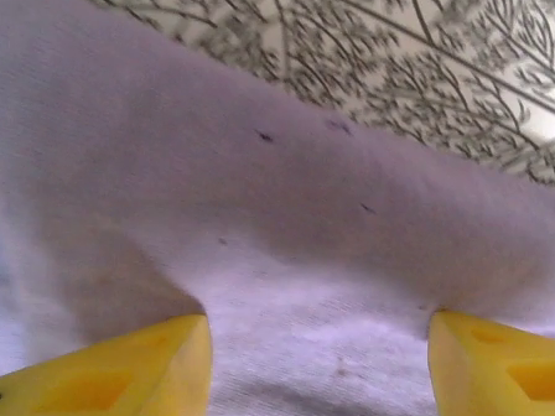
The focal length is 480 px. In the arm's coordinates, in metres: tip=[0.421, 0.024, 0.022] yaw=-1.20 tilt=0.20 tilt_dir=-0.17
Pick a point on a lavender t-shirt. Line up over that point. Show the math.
Lavender t-shirt: at (284, 233)
Where the gripper would land: (320, 333)
Error right in the image ≈ -0.007 m
Error up in the image ≈ 0.022 m
Image right, in the arm's axes = (cos(yaw), sin(yaw)) = (cos(-1.20), sin(-1.20)) = (0.362, -0.932)
Image up, in the arm's axes = (-sin(yaw), cos(yaw)) = (0.932, 0.362)
Move = error right × image right + error up × image up = -0.007 × (0.362, -0.932) + 0.022 × (0.932, 0.362) = (0.018, 0.014) m
New position = tip + move = (0.421, 0.024) + (0.018, 0.014) = (0.439, 0.038) m
Distance to move = √(0.018² + 0.014²) = 0.023 m
Lined up already (within 0.02 m)? 0.023 ≥ 0.02, so no
